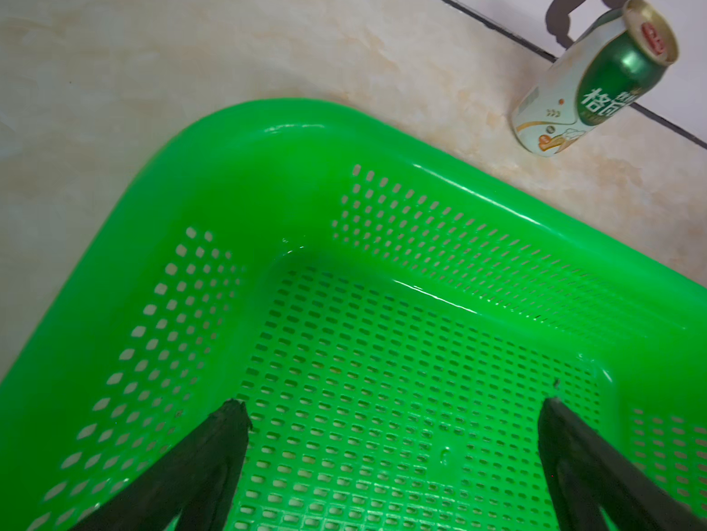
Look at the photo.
How far is it from the green drink can at 620,56 over to the green basket at 313,271? In m, please. Just the number.
0.258

Do you know how wide the green drink can at 620,56 is? In m, please. Just the number.
0.061

Distance of the green drink can at 620,56 from the lens? In m, please. Just the number.
0.215

